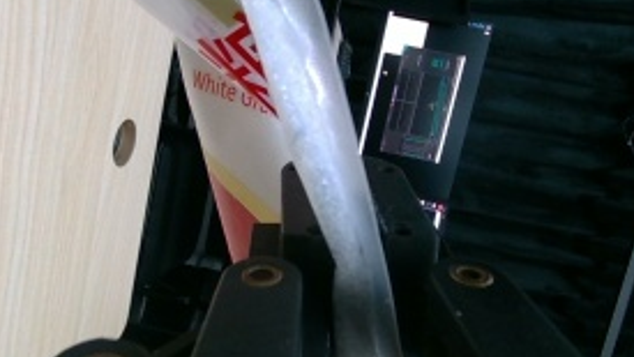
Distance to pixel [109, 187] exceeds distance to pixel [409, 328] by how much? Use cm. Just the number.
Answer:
40.7
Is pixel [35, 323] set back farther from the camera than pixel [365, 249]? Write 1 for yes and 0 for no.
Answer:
1
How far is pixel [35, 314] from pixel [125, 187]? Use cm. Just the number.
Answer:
15.9
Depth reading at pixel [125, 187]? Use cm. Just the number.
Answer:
52.4
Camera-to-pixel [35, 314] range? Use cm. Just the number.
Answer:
40.6
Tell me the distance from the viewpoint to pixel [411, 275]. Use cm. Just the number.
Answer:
7.9
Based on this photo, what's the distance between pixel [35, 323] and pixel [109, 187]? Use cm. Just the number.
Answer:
14.0
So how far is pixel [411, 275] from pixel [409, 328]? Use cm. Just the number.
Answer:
0.9
